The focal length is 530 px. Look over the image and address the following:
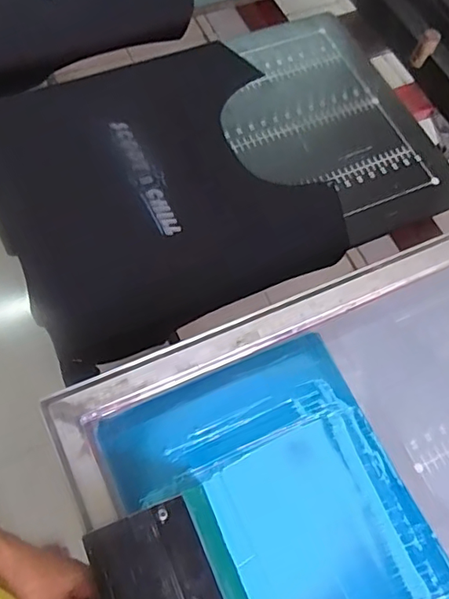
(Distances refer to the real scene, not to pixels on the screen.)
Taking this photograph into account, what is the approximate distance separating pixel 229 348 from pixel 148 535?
0.694 ft

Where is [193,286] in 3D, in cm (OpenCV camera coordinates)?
(-4.0, -1.6, 68.6)

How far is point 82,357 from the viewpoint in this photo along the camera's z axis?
66.4 centimetres

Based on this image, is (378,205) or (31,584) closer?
(31,584)

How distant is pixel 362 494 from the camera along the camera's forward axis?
0.574m

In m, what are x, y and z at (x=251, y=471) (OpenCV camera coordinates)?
(0.029, 0.185, 0.569)

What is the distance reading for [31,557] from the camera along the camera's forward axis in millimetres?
463

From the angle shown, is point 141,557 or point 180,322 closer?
point 141,557

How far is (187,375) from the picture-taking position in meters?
0.597

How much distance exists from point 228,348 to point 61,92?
44.7 cm

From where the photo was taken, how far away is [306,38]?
0.859m

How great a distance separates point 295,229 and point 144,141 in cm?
24.6

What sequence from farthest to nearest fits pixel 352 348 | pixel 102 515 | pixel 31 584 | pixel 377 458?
pixel 352 348 → pixel 377 458 → pixel 102 515 → pixel 31 584

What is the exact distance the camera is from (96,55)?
0.835 m

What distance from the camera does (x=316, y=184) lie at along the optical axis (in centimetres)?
74.0

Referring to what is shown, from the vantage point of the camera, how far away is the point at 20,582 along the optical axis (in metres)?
0.447

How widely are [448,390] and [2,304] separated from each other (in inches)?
53.67

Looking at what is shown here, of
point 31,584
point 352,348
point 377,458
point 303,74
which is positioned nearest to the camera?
point 31,584

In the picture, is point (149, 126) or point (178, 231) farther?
point (149, 126)

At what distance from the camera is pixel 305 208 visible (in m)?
0.725

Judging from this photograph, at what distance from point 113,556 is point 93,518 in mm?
51

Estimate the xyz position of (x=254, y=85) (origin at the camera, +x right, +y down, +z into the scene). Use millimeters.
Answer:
(44, -317, 807)

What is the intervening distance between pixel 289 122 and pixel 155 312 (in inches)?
13.54
